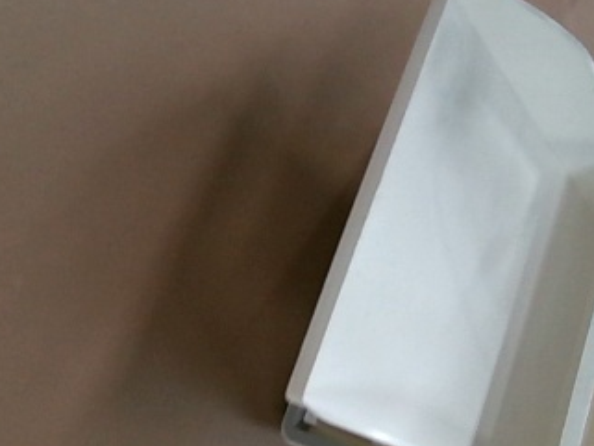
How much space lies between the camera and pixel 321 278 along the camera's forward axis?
22.93 inches

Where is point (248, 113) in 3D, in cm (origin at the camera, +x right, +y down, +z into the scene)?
(-3.3, -7.5, 50.1)

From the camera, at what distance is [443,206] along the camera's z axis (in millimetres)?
425

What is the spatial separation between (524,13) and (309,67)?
0.573 ft

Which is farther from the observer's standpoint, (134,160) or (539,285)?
(539,285)

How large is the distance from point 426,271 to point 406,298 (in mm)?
25

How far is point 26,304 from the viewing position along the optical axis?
0.392m

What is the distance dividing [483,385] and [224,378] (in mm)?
181

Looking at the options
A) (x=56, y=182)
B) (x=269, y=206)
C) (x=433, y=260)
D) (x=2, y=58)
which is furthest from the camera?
(x=269, y=206)

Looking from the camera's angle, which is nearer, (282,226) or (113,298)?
(113,298)

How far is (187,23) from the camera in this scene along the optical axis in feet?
1.491

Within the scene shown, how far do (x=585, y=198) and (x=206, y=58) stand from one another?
0.965ft

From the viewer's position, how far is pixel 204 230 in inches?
19.03

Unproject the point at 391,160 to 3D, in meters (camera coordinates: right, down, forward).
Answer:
(0.049, -0.032, 0.373)

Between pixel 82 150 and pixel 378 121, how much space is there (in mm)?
284

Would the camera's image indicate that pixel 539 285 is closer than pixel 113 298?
No

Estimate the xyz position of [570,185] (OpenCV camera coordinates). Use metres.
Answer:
(0.204, -0.027, 0.536)

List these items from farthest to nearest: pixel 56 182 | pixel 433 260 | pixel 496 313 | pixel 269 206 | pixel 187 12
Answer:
pixel 269 206 → pixel 496 313 → pixel 187 12 → pixel 433 260 → pixel 56 182

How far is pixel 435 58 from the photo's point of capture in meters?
0.397

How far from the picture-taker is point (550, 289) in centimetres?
51.9

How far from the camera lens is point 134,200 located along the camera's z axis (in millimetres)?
438

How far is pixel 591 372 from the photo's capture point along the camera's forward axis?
44.3 centimetres

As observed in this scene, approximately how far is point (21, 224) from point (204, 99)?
0.148 metres
